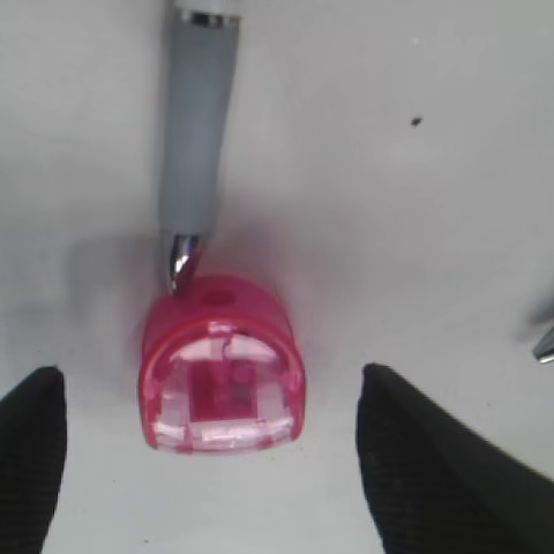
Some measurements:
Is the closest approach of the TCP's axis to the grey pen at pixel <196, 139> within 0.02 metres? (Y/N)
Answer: N
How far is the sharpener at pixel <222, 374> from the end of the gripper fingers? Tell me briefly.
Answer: From the end effector fingertips to the sharpener at pixel <222, 374> it is 0.9 centimetres.
